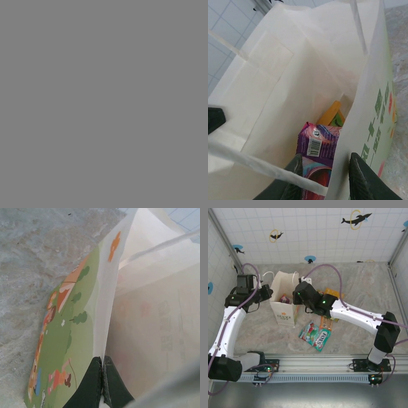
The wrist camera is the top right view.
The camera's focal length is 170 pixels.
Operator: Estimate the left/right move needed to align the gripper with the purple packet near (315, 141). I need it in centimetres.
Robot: 1.3 cm to the left.
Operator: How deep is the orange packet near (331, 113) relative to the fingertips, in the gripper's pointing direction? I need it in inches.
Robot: 6.6 in.
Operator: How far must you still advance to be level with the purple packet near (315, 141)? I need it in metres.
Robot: 0.097 m.
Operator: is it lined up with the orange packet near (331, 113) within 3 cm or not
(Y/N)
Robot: N.
